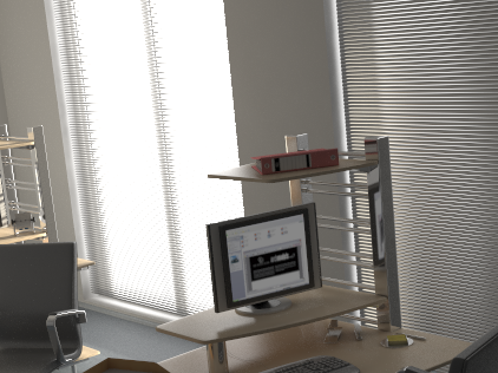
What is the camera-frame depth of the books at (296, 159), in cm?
440.8
